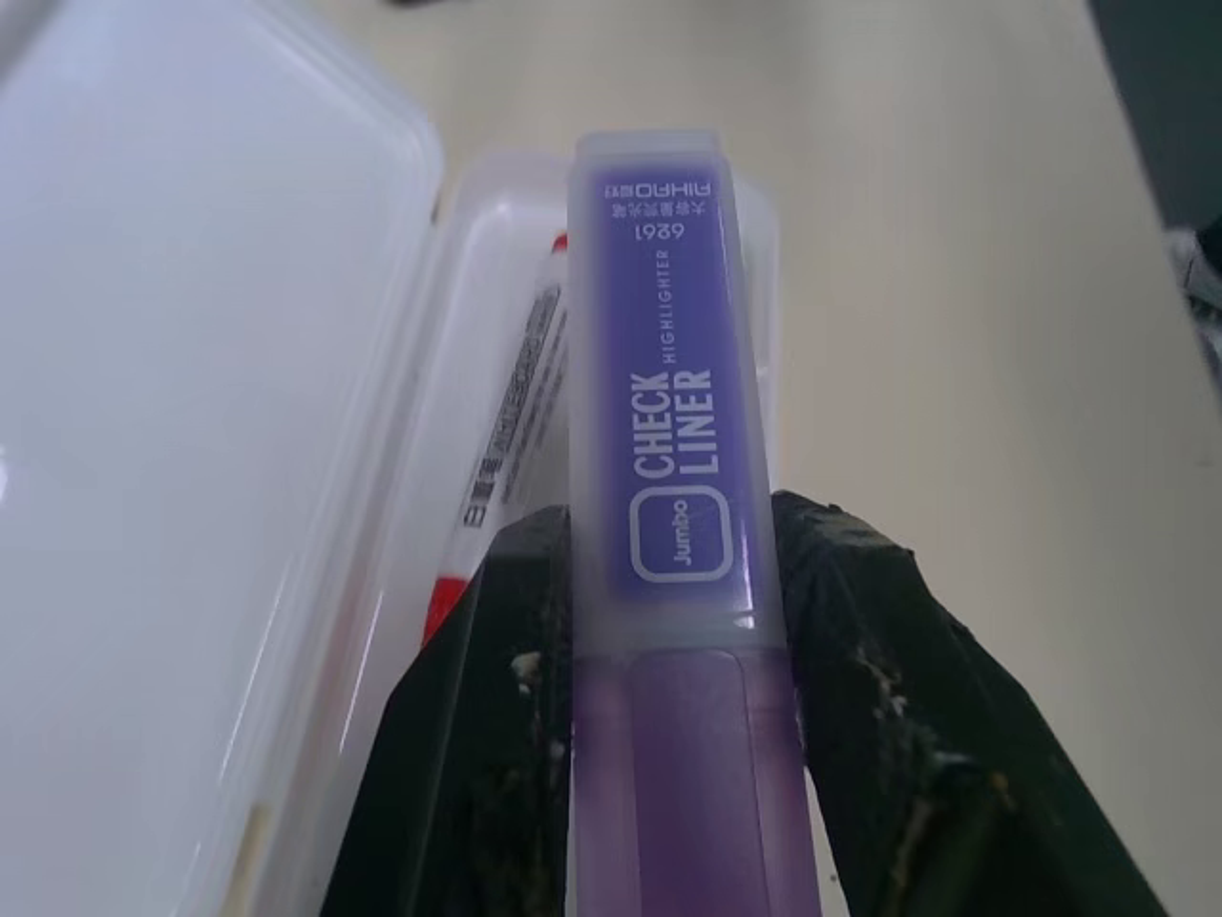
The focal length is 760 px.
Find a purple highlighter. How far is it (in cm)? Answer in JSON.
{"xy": [690, 791], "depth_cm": 8.3}
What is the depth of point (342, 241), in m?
0.170
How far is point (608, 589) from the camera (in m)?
0.091
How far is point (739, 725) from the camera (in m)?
0.084
